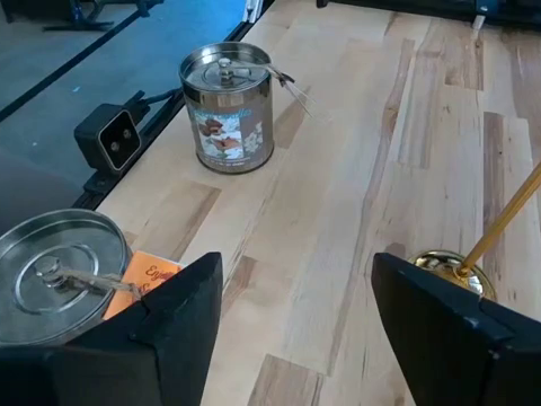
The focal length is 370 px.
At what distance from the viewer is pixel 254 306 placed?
0.260 meters

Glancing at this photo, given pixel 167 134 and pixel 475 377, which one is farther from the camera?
pixel 167 134

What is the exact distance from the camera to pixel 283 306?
0.260 m

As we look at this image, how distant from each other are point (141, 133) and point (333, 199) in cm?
19.3

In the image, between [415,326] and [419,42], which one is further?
[419,42]

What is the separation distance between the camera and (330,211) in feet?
1.029

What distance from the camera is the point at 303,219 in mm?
309

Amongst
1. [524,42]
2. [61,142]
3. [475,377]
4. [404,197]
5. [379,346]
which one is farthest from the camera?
[61,142]

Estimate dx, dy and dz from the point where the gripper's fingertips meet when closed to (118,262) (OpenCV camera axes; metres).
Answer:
(-0.087, 0.012, 0.075)

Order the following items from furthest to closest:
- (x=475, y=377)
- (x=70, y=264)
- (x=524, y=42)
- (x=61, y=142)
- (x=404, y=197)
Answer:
(x=61, y=142) > (x=524, y=42) > (x=404, y=197) > (x=70, y=264) > (x=475, y=377)

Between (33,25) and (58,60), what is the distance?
0.572m

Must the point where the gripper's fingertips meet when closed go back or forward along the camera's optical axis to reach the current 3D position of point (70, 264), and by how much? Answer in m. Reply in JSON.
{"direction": "forward", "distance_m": 0.078}

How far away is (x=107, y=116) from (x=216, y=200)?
0.390ft

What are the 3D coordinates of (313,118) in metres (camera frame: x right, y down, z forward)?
(0.047, -0.091, 0.394)

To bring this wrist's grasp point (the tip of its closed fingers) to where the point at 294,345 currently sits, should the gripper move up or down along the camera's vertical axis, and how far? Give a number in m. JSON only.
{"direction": "down", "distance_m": 0.077}

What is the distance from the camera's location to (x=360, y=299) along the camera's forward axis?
26.2 centimetres

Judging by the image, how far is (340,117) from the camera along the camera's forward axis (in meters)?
0.395

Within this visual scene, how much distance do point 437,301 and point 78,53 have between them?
2549 millimetres

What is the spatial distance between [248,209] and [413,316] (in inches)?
9.45

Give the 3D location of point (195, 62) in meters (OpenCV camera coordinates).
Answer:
(-0.064, -0.119, 0.308)

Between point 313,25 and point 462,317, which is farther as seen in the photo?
point 313,25

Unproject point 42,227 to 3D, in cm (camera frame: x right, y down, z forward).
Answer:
(-12.7, 1.3, 20.1)

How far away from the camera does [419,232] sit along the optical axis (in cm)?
29.8

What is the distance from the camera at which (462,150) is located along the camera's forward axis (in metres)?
0.359

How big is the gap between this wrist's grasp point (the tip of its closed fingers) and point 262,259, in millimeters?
177

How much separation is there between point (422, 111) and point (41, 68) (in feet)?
7.538

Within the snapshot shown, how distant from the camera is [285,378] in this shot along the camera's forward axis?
0.751 feet
